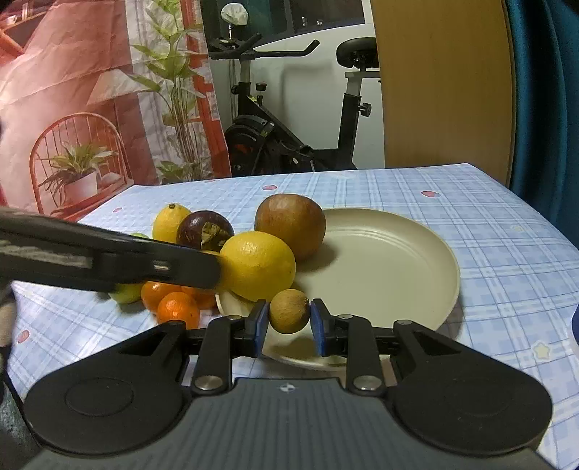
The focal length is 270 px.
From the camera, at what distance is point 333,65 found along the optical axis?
1.091m

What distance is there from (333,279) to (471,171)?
43.1 centimetres

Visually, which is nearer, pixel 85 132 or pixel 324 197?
pixel 324 197

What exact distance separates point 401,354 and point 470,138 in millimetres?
557

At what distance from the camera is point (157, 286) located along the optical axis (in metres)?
0.211

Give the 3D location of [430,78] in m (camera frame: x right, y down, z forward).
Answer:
(0.294, -0.327, 0.431)

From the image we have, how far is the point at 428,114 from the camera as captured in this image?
47.7 centimetres

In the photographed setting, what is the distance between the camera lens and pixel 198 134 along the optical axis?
1122 mm

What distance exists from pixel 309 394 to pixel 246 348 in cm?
4.1

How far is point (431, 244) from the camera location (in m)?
0.218

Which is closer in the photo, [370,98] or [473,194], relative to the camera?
[473,194]

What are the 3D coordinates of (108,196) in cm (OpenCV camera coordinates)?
(-69.8, -15.9, 87.6)

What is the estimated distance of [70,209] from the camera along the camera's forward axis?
761 mm

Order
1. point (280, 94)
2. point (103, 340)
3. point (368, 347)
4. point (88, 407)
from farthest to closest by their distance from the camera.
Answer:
point (280, 94)
point (103, 340)
point (368, 347)
point (88, 407)

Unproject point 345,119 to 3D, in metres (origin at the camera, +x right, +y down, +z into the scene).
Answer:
(0.213, -0.437, 0.921)

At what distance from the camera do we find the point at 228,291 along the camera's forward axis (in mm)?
205

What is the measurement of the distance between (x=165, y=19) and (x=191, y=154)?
66.5 centimetres

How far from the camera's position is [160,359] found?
6.2 cm

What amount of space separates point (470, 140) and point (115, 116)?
1.130 m

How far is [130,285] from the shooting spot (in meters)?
0.227

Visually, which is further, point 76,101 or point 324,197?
point 76,101

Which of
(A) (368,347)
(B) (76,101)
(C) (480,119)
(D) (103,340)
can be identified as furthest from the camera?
(B) (76,101)

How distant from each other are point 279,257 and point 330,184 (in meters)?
0.284
